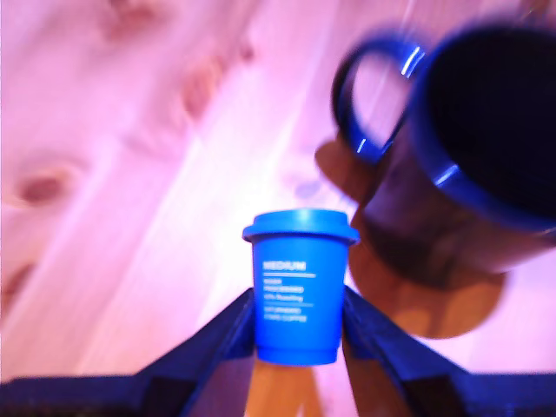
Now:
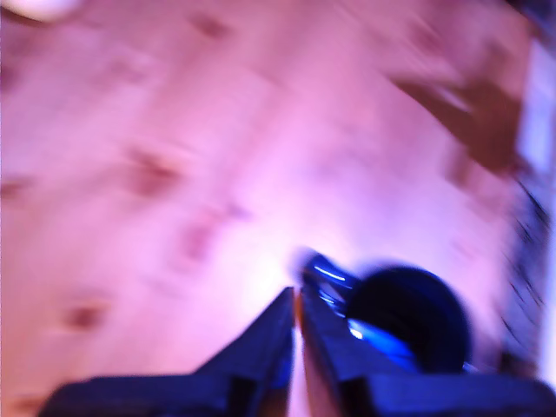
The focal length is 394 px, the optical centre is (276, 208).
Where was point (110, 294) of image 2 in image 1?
[81, 159]
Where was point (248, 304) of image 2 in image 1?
[268, 162]
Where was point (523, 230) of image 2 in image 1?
out of view
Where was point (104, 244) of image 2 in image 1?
[69, 100]
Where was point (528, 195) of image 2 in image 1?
out of view
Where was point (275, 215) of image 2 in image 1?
[294, 54]
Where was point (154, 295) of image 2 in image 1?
[140, 158]
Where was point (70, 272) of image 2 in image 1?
[26, 136]
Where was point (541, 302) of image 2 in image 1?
out of view
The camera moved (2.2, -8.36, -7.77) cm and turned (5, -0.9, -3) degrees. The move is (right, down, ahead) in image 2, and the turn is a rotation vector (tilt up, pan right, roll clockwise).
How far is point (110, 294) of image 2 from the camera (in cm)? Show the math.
Same point in image 1: (81, 159)
Lens distortion: small
Corrected for the turn = (81, 159) rotated by (-5, 0.9, 3) degrees = (92, 184)
Disparity in y = 184 - 294 = -110 px
Pixels from centre = 184 - 208 = -24 px
Depth = (focal length · move down - pixels from centre · move ahead) / disparity = (394 · (-8.36) - (-24) · (-7.77)) / (-110) = (-3293.84 - 186.48) / (-110) = -3480.32 / (-110) = 31.6 cm
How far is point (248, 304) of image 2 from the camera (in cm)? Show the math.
Same point in image 1: (268, 162)
Lens distortion: small
Corrected for the turn = (268, 162) rotated by (-5, 0.9, 3) degrees = (276, 196)
Disparity in y = 196 - 304 = -108 px
Pixels from centre = 196 - 208 = -12 px
Depth = (focal length · move down - pixels from centre · move ahead) / disparity = (394 · (-8.36) - (-12) · (-7.77)) / (-108) = (-3293.84 - 93.24) / (-108) = -3387.08 / (-108) = 31.4 cm
